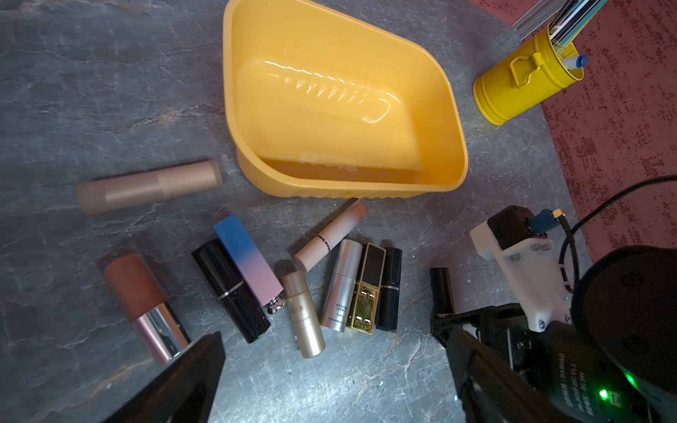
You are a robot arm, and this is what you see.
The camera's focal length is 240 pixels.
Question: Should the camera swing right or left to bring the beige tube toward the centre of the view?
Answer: Left

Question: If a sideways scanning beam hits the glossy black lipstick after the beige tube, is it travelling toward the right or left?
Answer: Right

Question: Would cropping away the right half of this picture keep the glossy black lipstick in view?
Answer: No

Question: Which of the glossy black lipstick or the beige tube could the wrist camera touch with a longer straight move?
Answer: The glossy black lipstick

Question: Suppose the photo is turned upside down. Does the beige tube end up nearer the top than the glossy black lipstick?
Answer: No

